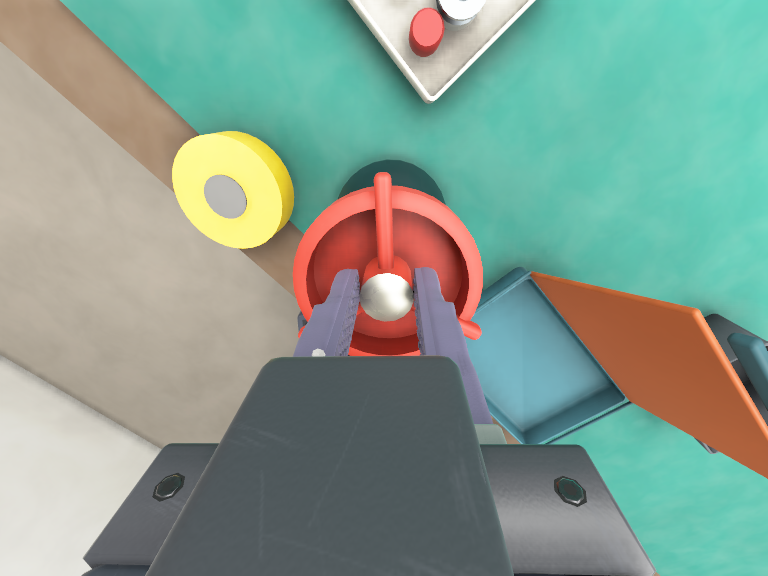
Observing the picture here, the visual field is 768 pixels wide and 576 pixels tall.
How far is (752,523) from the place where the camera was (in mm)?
527

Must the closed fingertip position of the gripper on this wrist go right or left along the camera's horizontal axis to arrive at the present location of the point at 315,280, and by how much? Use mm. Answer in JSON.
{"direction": "left", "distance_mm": 43}

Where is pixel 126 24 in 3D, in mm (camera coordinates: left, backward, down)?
(213, -264, -218)

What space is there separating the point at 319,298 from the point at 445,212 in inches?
3.56

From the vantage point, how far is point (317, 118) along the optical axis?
0.289 m

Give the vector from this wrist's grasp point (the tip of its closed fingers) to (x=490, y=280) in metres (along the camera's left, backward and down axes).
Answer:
(-0.117, -0.184, -0.006)

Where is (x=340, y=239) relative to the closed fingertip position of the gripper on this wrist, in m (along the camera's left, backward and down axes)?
(0.026, -0.011, -0.025)

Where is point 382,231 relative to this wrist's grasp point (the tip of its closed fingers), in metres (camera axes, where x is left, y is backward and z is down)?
(0.002, 0.014, -0.025)

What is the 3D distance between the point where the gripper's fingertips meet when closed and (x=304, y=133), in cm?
20.3

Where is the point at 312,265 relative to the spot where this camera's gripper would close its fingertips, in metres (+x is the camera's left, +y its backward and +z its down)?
(0.042, -0.014, -0.010)

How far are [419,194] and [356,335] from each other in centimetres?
9.6

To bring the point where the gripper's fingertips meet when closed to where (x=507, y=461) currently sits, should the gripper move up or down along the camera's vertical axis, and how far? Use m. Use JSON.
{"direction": "down", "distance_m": 0.034}

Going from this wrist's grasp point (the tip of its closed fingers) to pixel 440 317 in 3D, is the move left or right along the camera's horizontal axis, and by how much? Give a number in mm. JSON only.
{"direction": "right", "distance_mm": 20}

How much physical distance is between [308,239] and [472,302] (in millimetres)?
94

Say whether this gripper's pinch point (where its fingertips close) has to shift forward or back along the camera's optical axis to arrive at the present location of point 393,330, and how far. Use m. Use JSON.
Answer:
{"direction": "forward", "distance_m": 0.037}

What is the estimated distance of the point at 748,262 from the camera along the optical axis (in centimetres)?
33.5

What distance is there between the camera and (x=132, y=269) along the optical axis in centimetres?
116.8

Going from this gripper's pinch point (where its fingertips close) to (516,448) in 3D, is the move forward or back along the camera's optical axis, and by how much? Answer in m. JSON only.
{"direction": "back", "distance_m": 0.110}

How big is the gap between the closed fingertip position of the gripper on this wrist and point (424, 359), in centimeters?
12.0

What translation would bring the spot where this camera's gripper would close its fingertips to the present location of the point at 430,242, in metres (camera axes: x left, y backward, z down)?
(-0.025, -0.010, -0.023)
